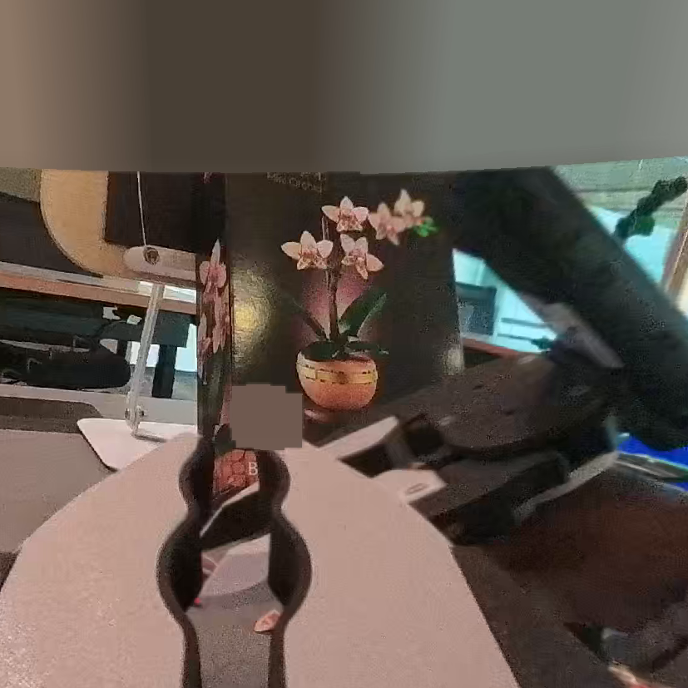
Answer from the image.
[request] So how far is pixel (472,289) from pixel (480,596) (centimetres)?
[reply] 378 cm
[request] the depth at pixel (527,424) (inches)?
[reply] 9 in
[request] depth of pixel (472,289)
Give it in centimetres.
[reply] 381 cm
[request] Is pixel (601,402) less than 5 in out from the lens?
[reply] No
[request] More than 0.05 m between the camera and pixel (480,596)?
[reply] Yes
